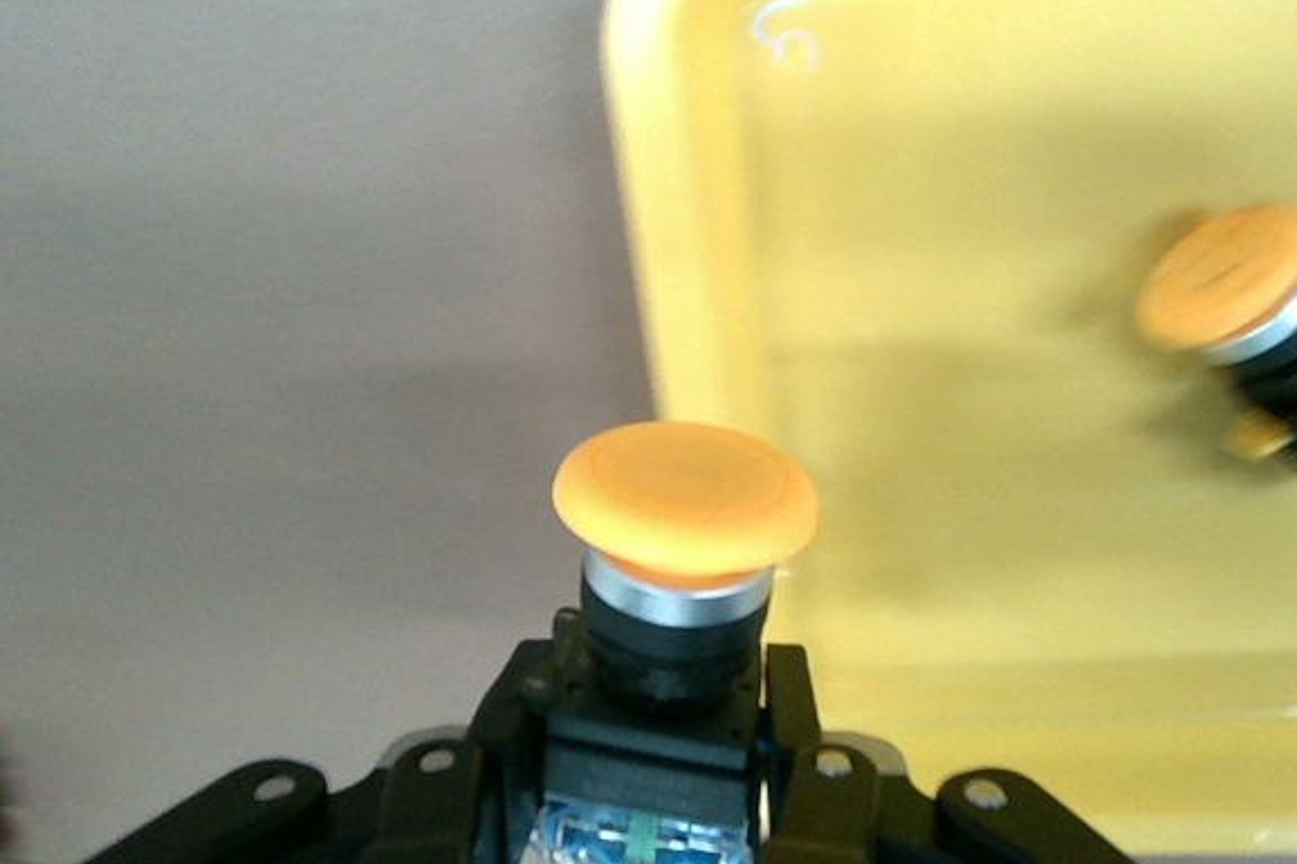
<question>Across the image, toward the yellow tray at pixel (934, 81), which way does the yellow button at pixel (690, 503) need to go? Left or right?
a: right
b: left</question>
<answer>a: right</answer>
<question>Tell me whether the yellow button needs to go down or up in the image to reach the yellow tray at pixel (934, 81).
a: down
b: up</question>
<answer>b: up</answer>
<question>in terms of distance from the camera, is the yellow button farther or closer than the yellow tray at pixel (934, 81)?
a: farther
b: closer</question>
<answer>b: closer</answer>
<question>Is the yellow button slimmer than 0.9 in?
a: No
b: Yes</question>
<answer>a: No</answer>
